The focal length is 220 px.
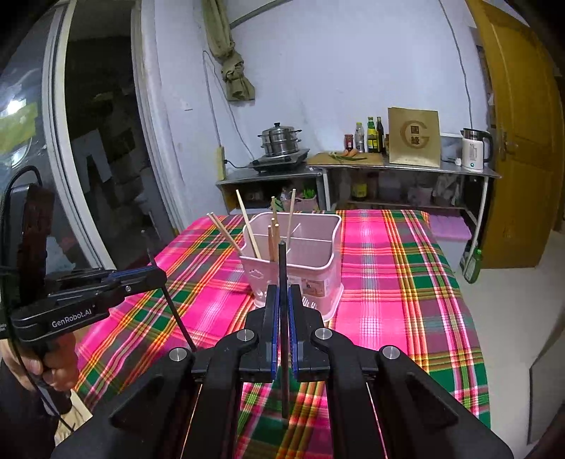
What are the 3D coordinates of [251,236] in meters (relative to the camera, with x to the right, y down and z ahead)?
(-0.047, -0.001, 0.351)

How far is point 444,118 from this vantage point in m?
1.017

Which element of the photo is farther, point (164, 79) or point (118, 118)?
point (118, 118)

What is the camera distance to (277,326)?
0.285 feet

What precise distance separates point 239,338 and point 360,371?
0.153 ft

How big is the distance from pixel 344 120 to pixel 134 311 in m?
1.586

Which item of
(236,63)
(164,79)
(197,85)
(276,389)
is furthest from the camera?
(236,63)

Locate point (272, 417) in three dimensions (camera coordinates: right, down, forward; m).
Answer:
(-0.011, 0.217, 0.195)

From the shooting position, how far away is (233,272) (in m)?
0.475

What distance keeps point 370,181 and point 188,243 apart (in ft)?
4.074

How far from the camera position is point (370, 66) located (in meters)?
1.049

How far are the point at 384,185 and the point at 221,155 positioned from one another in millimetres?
1137

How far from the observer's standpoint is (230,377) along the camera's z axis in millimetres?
57

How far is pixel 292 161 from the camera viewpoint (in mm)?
1218

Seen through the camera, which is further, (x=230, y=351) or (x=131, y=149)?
(x=131, y=149)

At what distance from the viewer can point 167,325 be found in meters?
0.353

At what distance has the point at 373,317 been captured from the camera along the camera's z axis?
30.0 centimetres

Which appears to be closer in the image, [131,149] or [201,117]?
[201,117]

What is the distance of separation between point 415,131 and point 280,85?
104.5 cm

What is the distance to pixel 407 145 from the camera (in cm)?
91.4

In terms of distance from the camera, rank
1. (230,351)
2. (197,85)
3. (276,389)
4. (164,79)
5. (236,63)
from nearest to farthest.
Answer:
(230,351) → (276,389) → (164,79) → (197,85) → (236,63)

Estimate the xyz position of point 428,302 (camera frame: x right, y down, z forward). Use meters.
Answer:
(0.245, 0.108, 0.289)

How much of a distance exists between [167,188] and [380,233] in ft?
3.987
